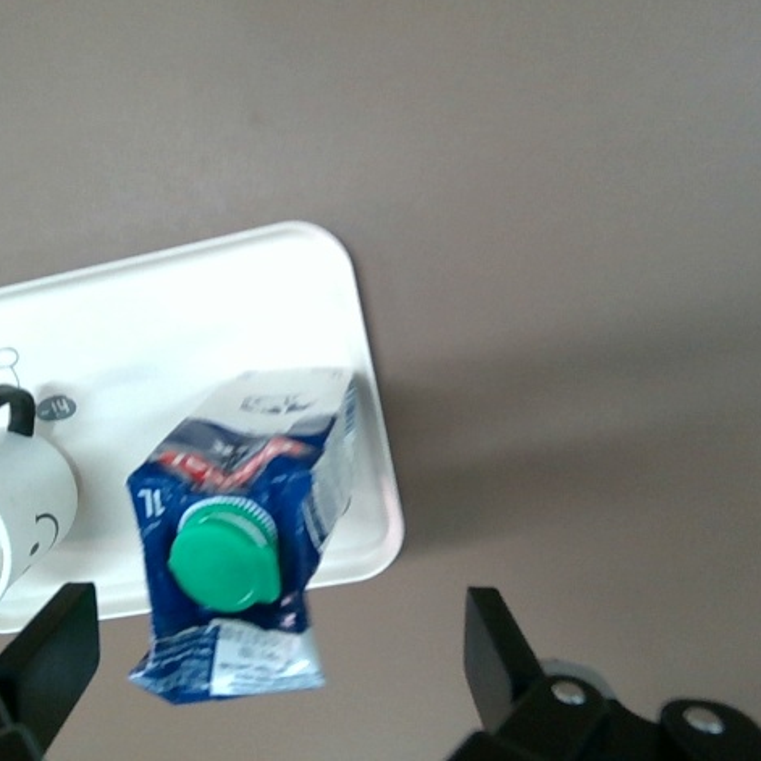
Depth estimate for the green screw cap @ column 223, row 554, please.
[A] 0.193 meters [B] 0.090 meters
A
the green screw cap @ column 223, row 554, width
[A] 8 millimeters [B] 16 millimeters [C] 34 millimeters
C
